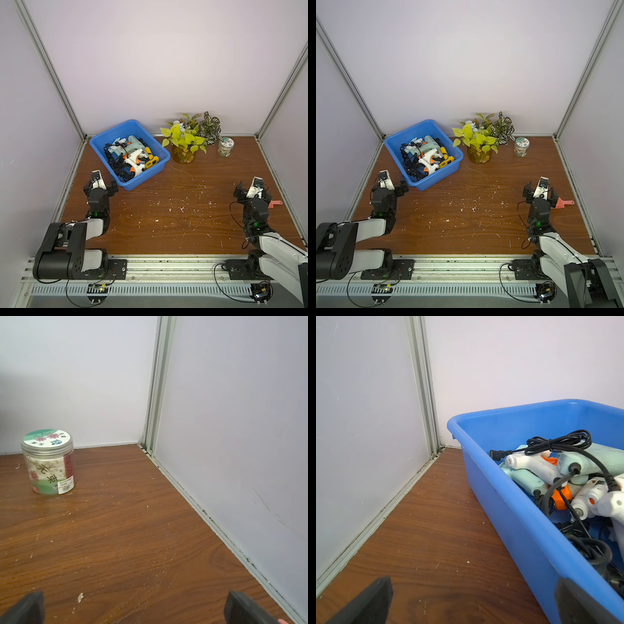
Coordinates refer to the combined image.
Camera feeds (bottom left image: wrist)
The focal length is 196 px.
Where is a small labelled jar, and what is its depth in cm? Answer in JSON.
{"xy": [50, 465], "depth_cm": 33.3}
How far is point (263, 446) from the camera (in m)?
0.277
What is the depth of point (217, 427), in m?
0.348
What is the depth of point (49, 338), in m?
0.389
